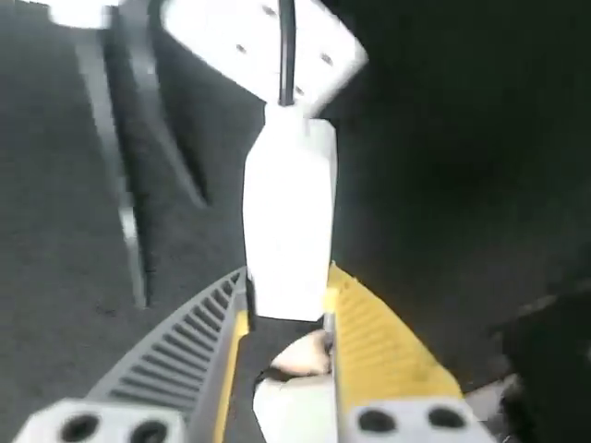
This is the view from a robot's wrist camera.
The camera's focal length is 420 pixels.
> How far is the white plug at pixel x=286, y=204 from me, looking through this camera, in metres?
0.106 metres
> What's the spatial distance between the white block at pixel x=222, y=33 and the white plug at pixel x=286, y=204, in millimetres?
59 millimetres
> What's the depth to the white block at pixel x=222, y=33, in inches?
5.0 inches
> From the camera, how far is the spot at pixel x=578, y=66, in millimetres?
141 millimetres
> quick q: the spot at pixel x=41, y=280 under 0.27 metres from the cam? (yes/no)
yes
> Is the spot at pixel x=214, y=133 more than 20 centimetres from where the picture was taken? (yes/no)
no
